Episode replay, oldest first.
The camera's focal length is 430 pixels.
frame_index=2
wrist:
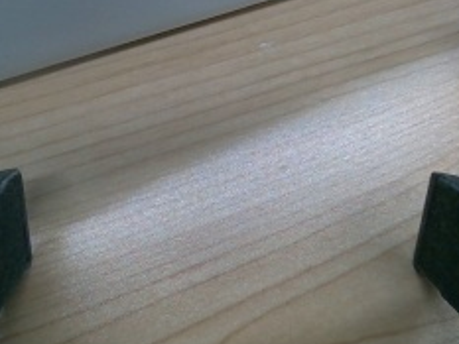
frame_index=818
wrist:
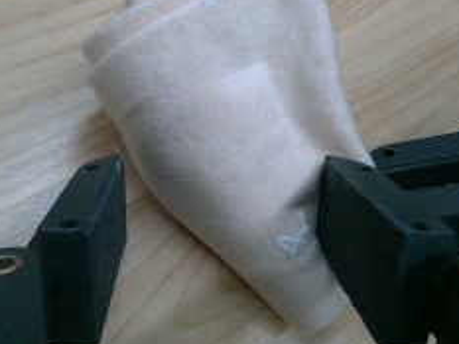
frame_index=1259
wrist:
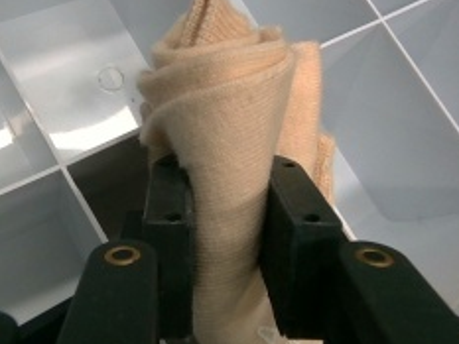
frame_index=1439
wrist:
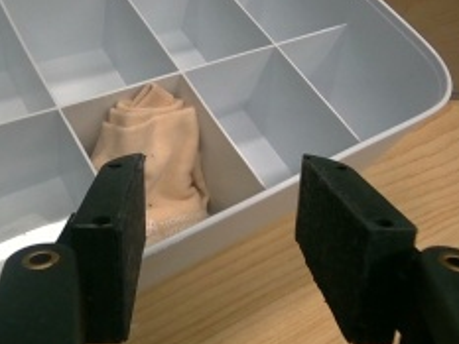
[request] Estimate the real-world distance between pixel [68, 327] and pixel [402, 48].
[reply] Around 24.1 cm.
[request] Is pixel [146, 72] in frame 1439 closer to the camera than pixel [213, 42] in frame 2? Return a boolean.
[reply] False
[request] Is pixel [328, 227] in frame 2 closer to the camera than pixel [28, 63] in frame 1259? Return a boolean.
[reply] True
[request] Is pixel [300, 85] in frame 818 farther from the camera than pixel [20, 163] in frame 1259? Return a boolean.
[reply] False
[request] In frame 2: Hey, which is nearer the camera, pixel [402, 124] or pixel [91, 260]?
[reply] Pixel [91, 260].
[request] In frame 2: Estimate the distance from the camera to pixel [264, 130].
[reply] Around 11.7 cm.
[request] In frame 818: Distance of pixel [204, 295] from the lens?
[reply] Around 10.7 cm.
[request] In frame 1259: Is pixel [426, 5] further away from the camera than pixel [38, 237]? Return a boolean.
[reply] True
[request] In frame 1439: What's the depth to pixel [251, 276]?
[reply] Around 22.3 cm.
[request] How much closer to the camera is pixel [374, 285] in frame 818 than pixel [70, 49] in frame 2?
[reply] 4.1 cm.
